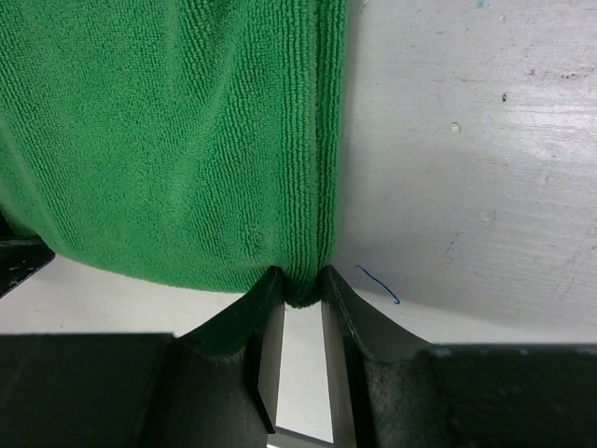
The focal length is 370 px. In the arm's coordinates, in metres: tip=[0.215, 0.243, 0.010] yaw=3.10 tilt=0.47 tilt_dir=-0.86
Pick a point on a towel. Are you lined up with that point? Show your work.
Towel: at (168, 121)
Where the gripper would land: (302, 274)
Error right in the picture ≈ -0.049 m
Error up in the picture ≈ 0.058 m
Picture right, in the arm's axes = (cos(yaw), sin(yaw)) = (cos(3.10), sin(3.10)) = (-0.999, 0.042)
Picture up, in the arm's axes = (-sin(yaw), cos(yaw)) = (-0.042, -0.999)
Move = error right × picture right + error up × picture up = -0.049 × (-0.999, 0.042) + 0.058 × (-0.042, -0.999) = (0.047, -0.060) m
New position = tip + move = (0.215, 0.243) + (0.047, -0.060) = (0.262, 0.183) m
Length of the move = √(0.047² + (-0.060)²) = 0.076 m
Lined up (within 0.02 m)? 0.076 ≥ 0.02, so no
